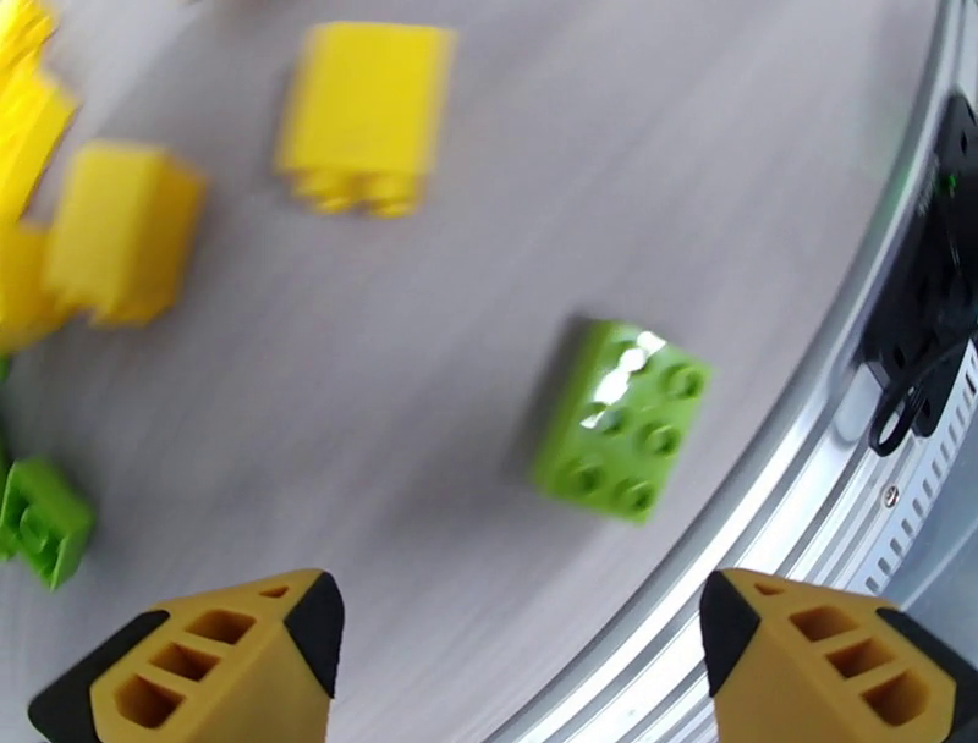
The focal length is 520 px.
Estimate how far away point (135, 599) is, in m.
0.120
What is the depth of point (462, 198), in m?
0.133
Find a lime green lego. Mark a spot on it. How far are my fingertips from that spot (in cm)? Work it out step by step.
Where the fingertips would meet: at (513, 618), depth ≈ 9.0 cm
Lime green lego: at (633, 392), depth ≈ 12.0 cm
Ahead = object depth - fingertip depth = 12.0 - 9.0 = 3.0 cm
Right of the fingertips ≈ 2.9 cm
Down from the fingertips ≈ -4.2 cm
Total distance = sqrt(ahead^2 + right^2 + down^2) = sqrt(3.0^2 + 2.9^2 + (-4.2)^2) = 5.9 cm
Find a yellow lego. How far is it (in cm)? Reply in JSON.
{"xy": [127, 218], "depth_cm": 8.9}
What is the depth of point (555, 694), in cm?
14.6
